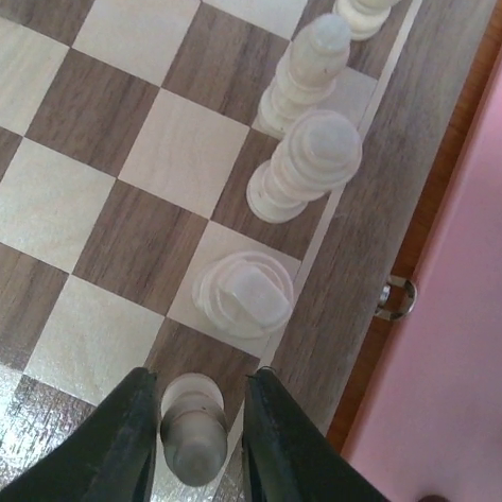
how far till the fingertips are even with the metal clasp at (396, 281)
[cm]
Approximately 4.5 cm.
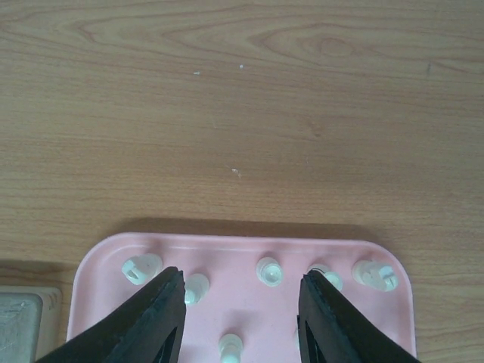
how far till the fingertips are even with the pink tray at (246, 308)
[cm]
Approximately 7.1 cm.
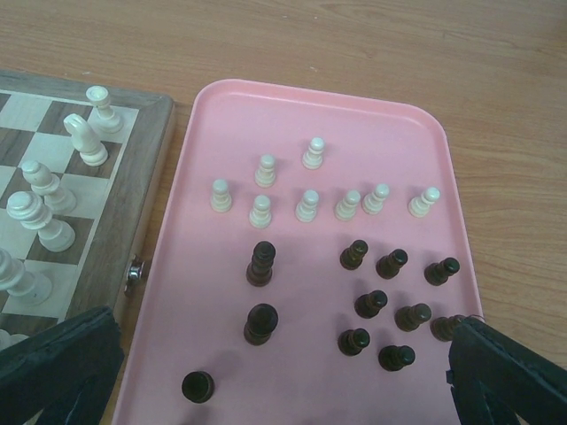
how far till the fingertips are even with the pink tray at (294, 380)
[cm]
Approximately 7.2 cm.
